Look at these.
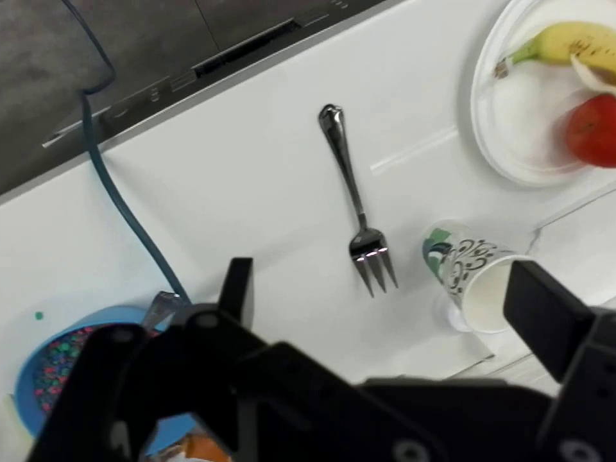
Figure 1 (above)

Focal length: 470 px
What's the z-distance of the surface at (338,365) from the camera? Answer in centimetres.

approx. 60.5 centimeters

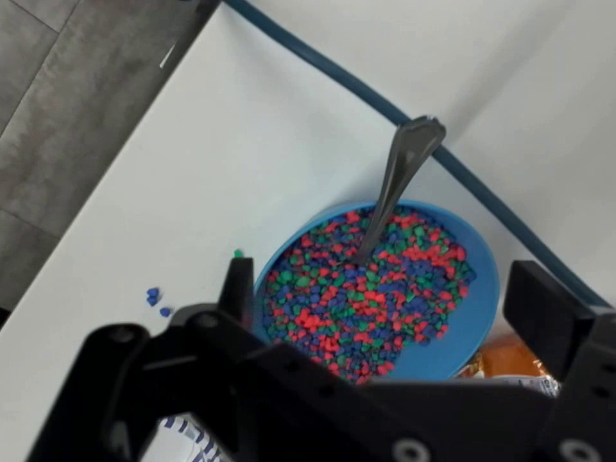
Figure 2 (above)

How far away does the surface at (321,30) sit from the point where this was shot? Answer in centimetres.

approx. 30.3 centimeters

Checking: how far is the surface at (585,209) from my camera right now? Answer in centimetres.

approx. 39.4 centimeters

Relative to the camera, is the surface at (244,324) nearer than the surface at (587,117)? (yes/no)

yes

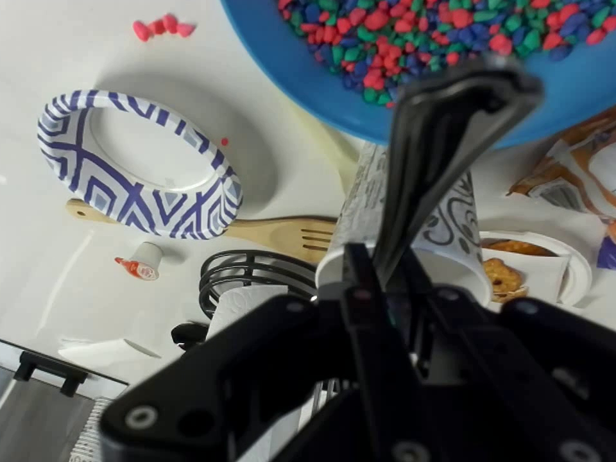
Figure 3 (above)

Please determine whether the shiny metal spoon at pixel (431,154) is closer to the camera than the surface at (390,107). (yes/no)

yes

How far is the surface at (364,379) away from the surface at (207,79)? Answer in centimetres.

approx. 26.0 centimeters

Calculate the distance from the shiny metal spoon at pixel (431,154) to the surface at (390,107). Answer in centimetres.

approx. 11.5 centimeters

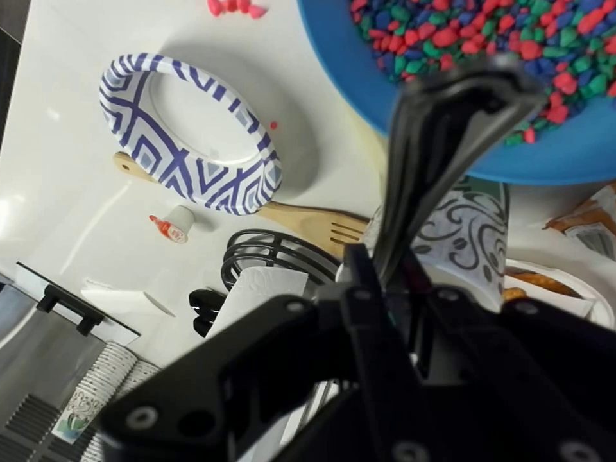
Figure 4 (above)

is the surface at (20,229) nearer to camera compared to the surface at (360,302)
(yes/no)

no

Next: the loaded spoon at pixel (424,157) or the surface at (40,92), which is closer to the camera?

the loaded spoon at pixel (424,157)

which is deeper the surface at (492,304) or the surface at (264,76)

the surface at (264,76)

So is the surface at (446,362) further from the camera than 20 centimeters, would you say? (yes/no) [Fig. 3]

no

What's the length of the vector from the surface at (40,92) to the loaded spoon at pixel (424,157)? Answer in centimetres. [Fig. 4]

approx. 44.4 centimeters

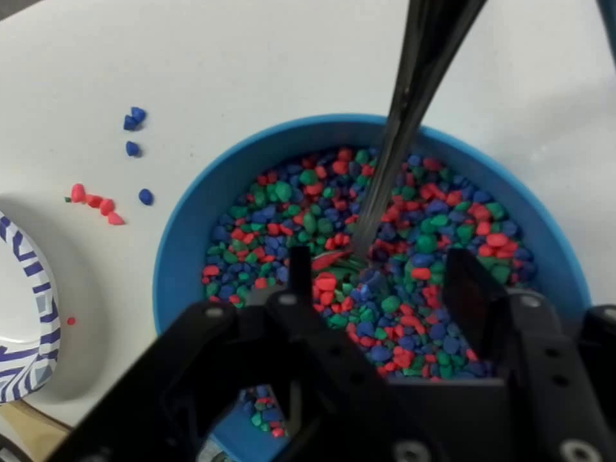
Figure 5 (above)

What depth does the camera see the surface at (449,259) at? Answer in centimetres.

approx. 16.5 centimeters

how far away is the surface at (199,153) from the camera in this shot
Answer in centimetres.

approx. 26.1 centimeters

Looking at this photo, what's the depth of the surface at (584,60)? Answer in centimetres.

approx. 20.2 centimeters

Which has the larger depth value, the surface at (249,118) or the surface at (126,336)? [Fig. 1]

the surface at (249,118)

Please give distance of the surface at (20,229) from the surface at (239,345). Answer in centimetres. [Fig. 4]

approx. 83.9 centimeters

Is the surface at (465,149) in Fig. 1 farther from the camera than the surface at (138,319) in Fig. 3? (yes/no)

no

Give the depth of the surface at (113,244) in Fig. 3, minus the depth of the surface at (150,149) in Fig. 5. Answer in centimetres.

24.0 centimeters

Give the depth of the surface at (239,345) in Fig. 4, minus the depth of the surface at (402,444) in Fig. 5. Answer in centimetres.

3.3 centimeters

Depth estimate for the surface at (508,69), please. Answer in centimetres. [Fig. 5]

approx. 20.9 centimeters

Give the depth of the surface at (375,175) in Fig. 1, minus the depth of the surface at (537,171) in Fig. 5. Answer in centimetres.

29.0 centimeters

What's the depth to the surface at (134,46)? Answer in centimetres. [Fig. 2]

approx. 112.5 centimeters

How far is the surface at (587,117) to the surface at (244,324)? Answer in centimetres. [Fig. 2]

approx. 34.3 centimeters

